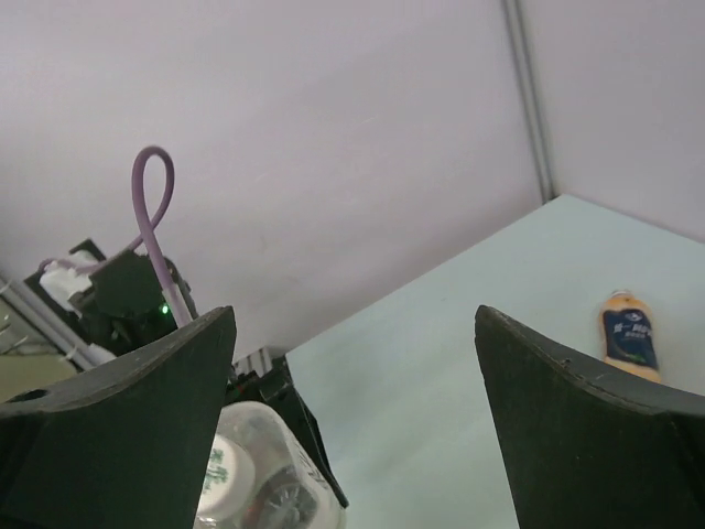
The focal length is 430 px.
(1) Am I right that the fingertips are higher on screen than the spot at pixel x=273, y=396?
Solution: yes
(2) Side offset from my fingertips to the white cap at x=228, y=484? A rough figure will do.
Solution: left: 2 inches
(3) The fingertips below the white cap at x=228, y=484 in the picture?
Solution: no
